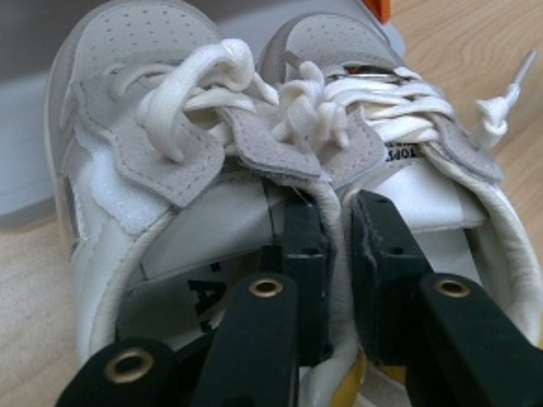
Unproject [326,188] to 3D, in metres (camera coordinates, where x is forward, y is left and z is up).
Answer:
(0.090, -0.012, 0.003)

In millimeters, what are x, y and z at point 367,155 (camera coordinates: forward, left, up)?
(95, -23, 11)

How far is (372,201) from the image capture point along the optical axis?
3.55 inches

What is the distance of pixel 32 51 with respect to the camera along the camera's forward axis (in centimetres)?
20.1

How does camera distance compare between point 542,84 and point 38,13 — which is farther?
point 542,84

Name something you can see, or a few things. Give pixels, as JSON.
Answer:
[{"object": "laces", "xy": [497, 105]}]

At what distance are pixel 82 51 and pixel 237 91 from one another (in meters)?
0.05

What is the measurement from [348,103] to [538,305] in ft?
0.22

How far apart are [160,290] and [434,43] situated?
0.811 feet

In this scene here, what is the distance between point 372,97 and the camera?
4.21 inches

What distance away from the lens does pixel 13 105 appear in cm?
18.7

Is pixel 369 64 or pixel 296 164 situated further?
pixel 369 64

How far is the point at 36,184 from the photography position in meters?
0.17

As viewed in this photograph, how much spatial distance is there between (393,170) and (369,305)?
0.122ft

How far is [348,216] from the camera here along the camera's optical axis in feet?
0.31

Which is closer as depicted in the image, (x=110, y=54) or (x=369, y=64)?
(x=110, y=54)

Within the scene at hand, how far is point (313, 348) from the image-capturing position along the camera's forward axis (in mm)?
73

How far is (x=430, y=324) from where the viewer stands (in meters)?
0.06
